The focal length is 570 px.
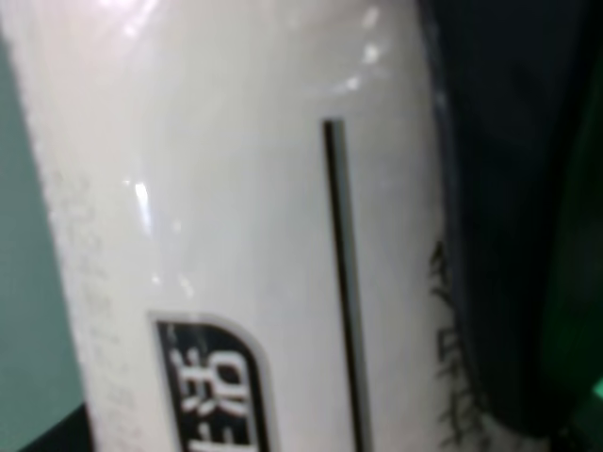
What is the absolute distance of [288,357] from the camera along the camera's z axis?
7.5 centimetres

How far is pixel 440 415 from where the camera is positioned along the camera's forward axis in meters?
0.08

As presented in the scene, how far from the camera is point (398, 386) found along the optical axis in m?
0.08

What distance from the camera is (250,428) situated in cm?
7.6

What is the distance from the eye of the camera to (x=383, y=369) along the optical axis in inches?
3.02

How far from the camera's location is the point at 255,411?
0.08 m

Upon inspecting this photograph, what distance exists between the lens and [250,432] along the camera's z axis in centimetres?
7.6
